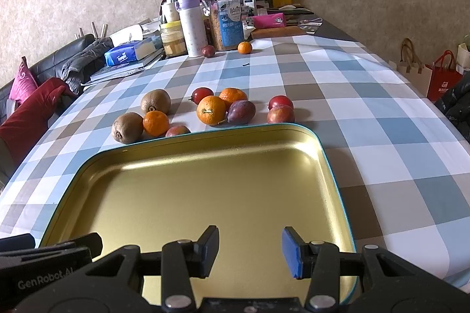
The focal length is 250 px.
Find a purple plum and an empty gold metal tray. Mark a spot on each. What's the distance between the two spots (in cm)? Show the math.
Purple plum: pixel (241, 112), depth ≈ 32.9 cm
Empty gold metal tray: pixel (196, 153), depth ≈ 29.9 cm
Offset across the image ≈ 8.0 cm
Depth offset = 32.9 − 29.9 = 3.0 cm
Distance = √(offset across the image² + depth offset²) = √(8.0² + 3.0²) = 8.5 cm
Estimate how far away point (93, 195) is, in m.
0.276
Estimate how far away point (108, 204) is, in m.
0.264
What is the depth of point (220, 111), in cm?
33.5
